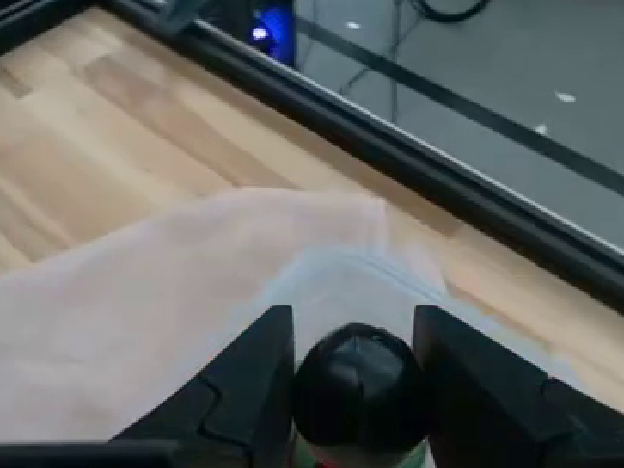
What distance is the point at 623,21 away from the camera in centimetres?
185.3

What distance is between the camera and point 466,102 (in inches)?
62.92

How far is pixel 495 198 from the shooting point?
1.046 ft

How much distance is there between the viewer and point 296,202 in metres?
0.303

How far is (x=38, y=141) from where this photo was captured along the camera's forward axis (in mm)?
369

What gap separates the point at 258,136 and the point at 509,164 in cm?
121.8

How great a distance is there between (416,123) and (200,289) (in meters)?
1.351

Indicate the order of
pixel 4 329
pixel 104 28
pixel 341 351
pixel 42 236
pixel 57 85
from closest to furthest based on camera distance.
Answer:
pixel 341 351 → pixel 4 329 → pixel 42 236 → pixel 57 85 → pixel 104 28

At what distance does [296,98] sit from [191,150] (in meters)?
0.077

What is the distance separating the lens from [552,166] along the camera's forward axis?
144.8 cm

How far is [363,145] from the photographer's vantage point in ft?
1.158

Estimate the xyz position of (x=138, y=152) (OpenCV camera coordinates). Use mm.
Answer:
(-112, -53, 362)

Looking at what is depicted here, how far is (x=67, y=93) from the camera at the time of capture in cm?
40.1

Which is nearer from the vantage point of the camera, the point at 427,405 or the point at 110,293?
the point at 427,405

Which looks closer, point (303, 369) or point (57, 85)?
point (303, 369)

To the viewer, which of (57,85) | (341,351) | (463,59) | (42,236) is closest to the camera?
(341,351)

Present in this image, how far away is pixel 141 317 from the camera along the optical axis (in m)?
0.279

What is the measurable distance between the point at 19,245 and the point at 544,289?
0.292 m

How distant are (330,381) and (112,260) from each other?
234 mm

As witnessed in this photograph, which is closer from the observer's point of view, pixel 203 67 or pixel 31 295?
pixel 31 295

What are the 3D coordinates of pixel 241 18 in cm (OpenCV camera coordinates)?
(-5.7, -17.6, 45.6)

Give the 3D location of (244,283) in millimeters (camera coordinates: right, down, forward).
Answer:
(-34, 25, 284)

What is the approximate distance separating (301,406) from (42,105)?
1.226 feet
